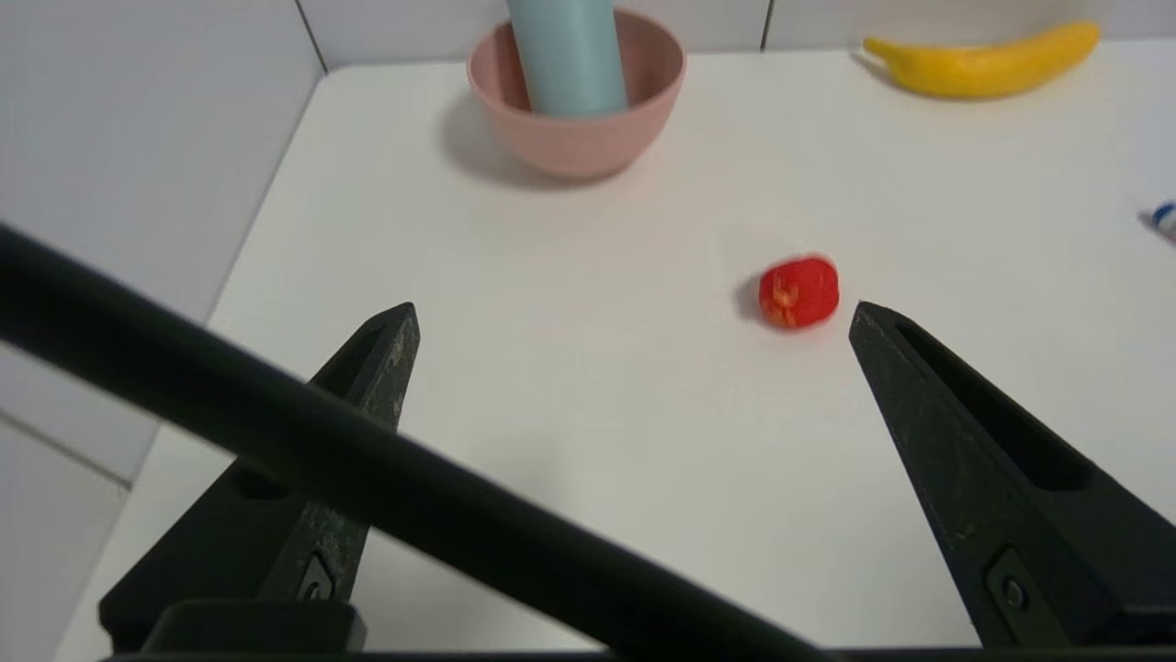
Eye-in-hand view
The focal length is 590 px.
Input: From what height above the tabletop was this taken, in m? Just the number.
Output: 0.291
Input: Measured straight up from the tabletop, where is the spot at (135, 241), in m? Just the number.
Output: 0.071
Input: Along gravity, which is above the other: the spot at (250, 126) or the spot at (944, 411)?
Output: spot at (944, 411)
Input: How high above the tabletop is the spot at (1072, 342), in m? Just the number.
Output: 0.000
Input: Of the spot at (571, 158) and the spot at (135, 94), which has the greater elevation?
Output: spot at (135, 94)
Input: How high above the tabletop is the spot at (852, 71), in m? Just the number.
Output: 0.000
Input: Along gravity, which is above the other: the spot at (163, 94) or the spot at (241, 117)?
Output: spot at (163, 94)
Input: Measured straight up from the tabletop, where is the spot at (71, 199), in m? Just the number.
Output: 0.111
